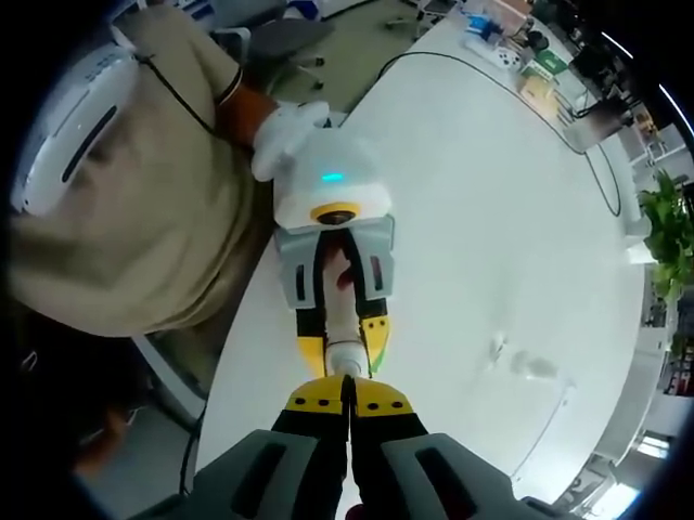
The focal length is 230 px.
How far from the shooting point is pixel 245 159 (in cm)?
26.9

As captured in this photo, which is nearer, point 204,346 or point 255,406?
point 255,406

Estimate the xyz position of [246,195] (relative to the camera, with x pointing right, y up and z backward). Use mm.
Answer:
(-141, 93, -263)

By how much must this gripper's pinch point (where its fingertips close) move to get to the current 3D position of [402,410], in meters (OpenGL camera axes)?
(0.007, 0.000, 0.052)

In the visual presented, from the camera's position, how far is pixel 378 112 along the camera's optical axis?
0.26 m

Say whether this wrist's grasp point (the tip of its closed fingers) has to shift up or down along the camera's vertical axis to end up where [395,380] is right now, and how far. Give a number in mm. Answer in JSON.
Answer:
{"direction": "down", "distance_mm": 72}

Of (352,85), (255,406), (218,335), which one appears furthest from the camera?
(352,85)

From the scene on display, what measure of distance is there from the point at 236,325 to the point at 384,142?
0.28 meters

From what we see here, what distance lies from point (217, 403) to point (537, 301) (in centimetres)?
45.7

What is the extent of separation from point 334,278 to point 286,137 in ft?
0.49

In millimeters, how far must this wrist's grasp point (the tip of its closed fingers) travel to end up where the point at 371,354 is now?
42

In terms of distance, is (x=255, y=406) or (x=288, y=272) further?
(x=255, y=406)

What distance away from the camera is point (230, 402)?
0.21m

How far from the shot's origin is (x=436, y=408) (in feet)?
0.77

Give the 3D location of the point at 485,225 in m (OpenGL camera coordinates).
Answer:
(0.167, 0.054, -0.262)

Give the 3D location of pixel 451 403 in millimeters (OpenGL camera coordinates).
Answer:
(121, -172, -236)

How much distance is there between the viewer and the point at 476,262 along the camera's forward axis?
0.26 meters

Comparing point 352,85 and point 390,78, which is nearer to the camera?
point 390,78

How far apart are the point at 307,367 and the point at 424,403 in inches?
5.74

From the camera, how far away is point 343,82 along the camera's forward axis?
1066mm

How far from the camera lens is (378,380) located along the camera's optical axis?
23.2 centimetres

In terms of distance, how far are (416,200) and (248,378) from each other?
281 mm

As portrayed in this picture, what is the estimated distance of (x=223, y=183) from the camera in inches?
9.40

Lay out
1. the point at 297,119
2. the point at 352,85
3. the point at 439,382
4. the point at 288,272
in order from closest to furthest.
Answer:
the point at 297,119 < the point at 288,272 < the point at 439,382 < the point at 352,85

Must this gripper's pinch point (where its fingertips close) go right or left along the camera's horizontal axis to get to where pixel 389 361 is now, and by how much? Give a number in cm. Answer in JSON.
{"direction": "right", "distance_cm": 2.6}

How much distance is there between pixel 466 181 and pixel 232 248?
309mm

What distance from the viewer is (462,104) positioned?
0.926 ft
